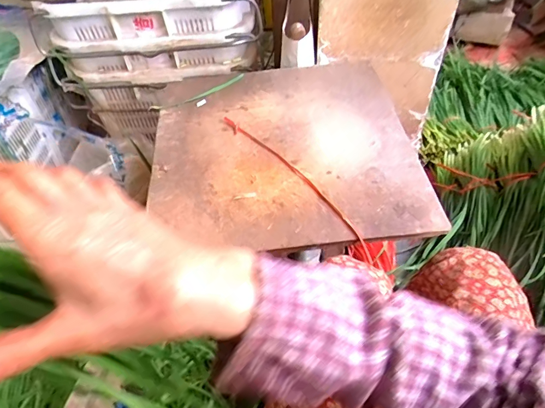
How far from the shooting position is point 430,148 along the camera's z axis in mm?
1080

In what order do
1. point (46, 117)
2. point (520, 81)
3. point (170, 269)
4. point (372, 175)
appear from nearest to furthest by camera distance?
point (170, 269) < point (372, 175) < point (46, 117) < point (520, 81)

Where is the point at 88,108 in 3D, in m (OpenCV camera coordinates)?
(-0.471, -0.244, 1.008)

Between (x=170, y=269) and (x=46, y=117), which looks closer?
(x=170, y=269)

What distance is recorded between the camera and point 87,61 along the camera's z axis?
91.9cm

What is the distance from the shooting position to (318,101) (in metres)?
0.72

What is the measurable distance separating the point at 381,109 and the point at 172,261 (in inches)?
22.15

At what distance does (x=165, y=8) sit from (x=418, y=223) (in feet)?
2.15

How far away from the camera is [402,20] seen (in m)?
0.75

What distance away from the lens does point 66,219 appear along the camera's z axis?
7.90 inches

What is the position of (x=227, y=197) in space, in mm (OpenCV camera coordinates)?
(-67, -9, 591)

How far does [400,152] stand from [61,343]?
0.57 meters

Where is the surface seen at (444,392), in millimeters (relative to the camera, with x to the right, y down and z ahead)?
(104, 114, 239)

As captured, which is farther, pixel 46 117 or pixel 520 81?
pixel 520 81

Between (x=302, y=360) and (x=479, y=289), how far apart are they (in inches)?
14.82

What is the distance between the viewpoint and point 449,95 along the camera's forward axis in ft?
3.95

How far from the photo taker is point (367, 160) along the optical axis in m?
0.64

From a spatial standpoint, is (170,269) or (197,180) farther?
(197,180)

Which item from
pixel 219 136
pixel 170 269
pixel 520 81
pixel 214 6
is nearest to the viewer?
pixel 170 269

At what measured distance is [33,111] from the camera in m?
1.00

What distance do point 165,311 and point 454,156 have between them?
3.377 feet

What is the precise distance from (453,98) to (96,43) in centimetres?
98.9

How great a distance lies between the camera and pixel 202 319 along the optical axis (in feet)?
0.64
